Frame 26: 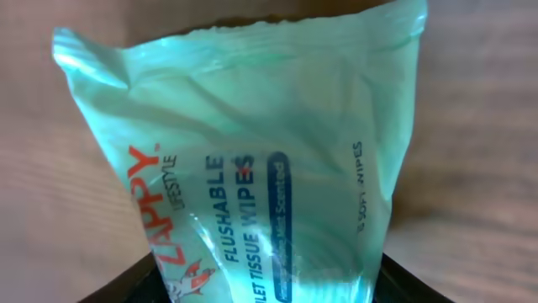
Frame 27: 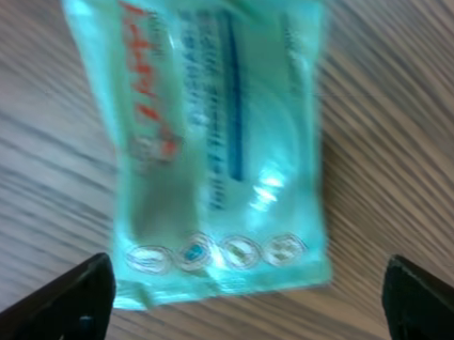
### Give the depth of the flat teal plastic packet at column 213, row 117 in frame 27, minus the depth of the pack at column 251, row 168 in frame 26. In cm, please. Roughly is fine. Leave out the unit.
5

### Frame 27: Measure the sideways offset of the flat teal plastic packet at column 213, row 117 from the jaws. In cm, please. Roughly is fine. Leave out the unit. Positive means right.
-1

